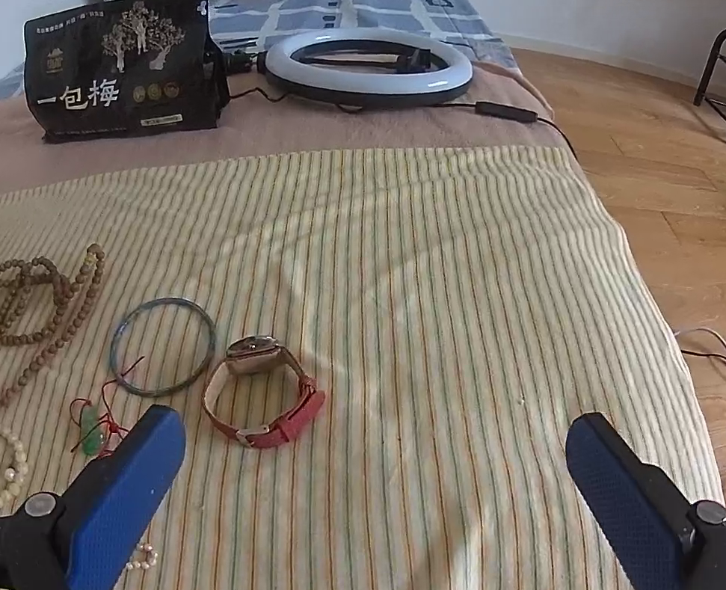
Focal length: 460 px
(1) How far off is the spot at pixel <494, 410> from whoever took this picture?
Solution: 24.5 cm.
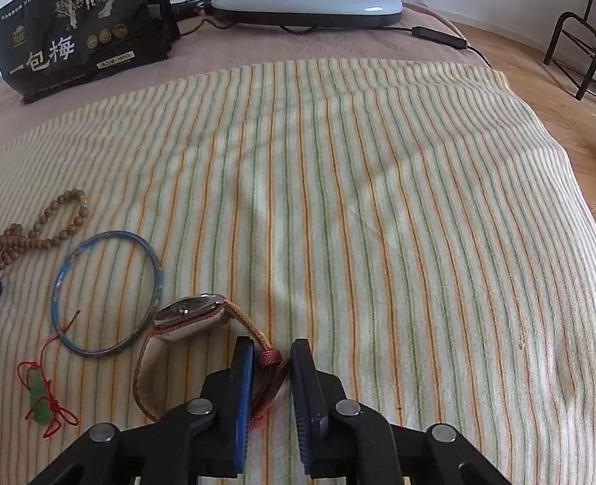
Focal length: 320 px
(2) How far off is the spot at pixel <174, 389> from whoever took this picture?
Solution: 11.8 cm.
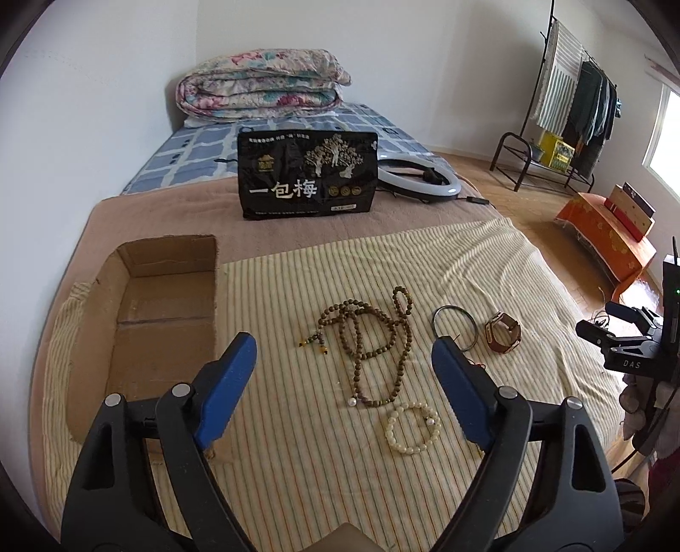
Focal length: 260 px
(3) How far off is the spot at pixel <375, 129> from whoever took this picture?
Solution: 98.1 cm.
